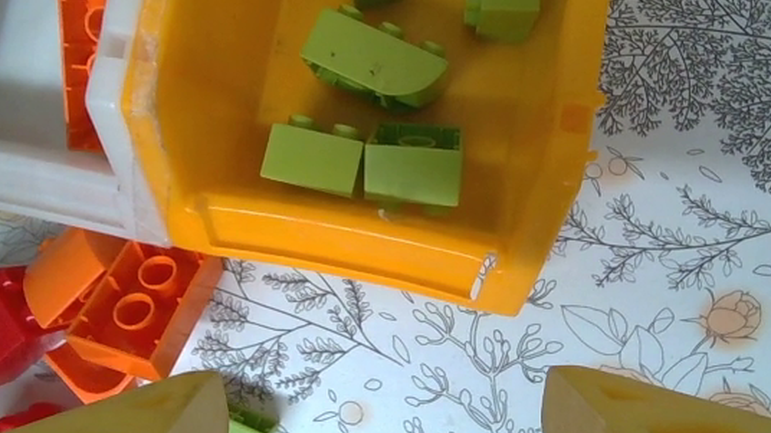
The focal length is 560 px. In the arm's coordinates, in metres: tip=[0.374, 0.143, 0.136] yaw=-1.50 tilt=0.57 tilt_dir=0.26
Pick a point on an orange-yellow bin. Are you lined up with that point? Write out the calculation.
Orange-yellow bin: pixel (203, 52)
Going straight down, the gripper lands at: (419, 312)
Offset right in the picture ~ -0.060 m
Offset up in the picture ~ 0.083 m
Picture right, in the arm's axes = (cos(yaw), sin(yaw)) = (cos(-1.50), sin(-1.50)) = (0.071, -0.997)
Picture up, in the arm's axes = (-sin(yaw), cos(yaw)) = (0.997, 0.071)
Move = offset right * picture right + offset up * picture up = -0.060 * (0.071, -0.997) + 0.083 * (0.997, 0.071) = (0.078, 0.066) m
Goal = tip + move = (0.374, 0.143) + (0.078, 0.066) = (0.452, 0.209) m
Length of the move = sqrt(0.078**2 + 0.066**2) = 0.102 m
Lined up (within 0.02 m)? 0.102 >= 0.02, so no
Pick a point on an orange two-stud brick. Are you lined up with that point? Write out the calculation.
Orange two-stud brick: pixel (146, 302)
Going straight down, the gripper lands at: (419, 312)
Offset right in the picture ~ -0.093 m
Offset up in the picture ~ 0.007 m
Picture right, in the arm's axes = (cos(yaw), sin(yaw)) = (cos(-1.50), sin(-1.50)) = (0.071, -0.997)
Picture up, in the arm's axes = (-sin(yaw), cos(yaw)) = (0.997, 0.071)
Move = offset right * picture right + offset up * picture up = -0.093 * (0.071, -0.997) + 0.007 * (0.997, 0.071) = (0.000, 0.093) m
Goal = tip + move = (0.374, 0.143) + (0.000, 0.093) = (0.374, 0.236) m
Length of the move = sqrt(0.000**2 + 0.093**2) = 0.093 m
Lined up (within 0.02 m)? 0.093 >= 0.02, so no
